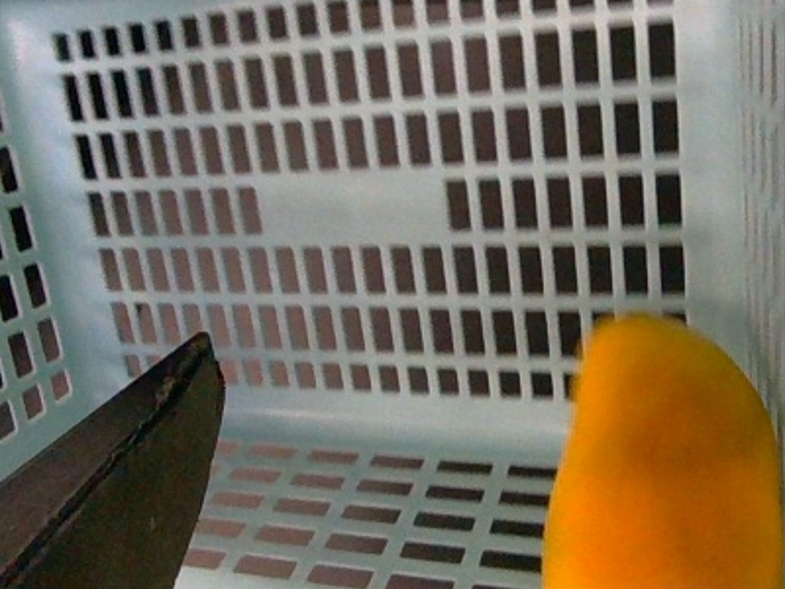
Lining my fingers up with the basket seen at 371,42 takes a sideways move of 46 millimeters to the left.
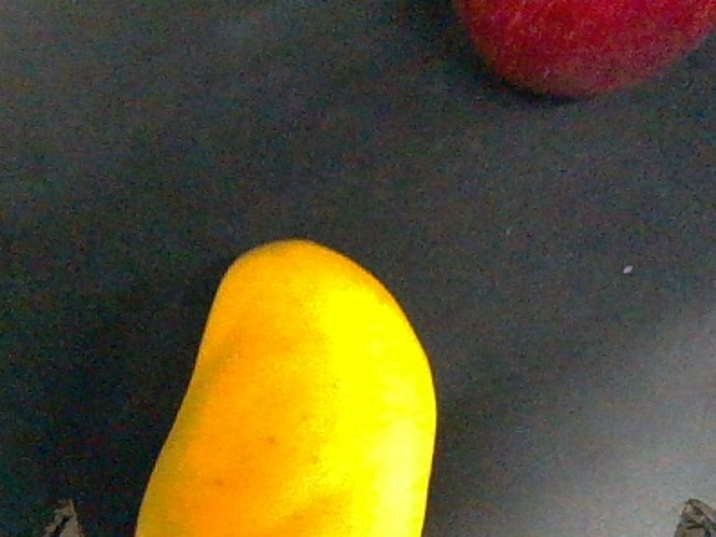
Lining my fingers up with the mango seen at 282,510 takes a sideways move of 12 millimeters to the left.
